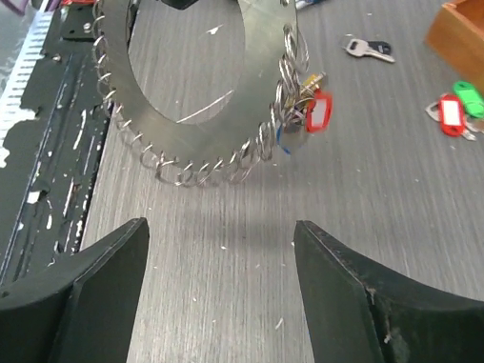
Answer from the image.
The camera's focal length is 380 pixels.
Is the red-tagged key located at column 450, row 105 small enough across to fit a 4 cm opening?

Yes

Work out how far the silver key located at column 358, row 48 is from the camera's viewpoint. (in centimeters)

41.8 cm

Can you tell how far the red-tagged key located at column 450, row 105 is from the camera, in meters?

0.375 m

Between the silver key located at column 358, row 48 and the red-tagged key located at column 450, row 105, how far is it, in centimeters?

11.5 cm

